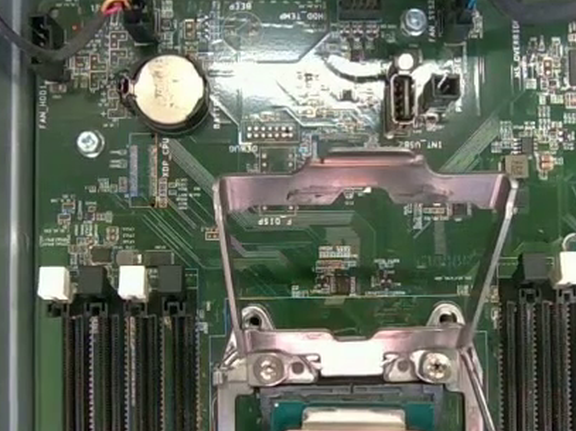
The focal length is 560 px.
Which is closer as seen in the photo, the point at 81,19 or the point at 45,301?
the point at 45,301

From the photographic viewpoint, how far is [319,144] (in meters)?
0.165

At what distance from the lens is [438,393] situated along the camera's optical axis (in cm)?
15.3

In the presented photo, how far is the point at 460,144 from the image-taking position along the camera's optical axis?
163 mm

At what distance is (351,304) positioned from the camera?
6.29 inches

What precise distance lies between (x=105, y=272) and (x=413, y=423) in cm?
9.2

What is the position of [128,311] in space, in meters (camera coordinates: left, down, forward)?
(0.044, 0.027, 0.156)

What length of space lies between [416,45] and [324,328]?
0.087m

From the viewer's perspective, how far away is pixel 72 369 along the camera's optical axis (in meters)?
0.157

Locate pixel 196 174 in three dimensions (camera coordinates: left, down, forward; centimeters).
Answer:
(2.6, -1.2, 16.5)

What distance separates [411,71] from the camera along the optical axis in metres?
0.165

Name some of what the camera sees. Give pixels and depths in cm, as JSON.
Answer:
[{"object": "cover", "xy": [364, 187], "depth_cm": 16.2}, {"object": "board", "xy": [292, 86], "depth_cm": 16.6}]

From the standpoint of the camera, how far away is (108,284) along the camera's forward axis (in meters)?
0.149

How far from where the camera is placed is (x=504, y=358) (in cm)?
15.5

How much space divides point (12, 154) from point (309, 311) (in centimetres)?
9.4

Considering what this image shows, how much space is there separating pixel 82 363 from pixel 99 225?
0.039 meters
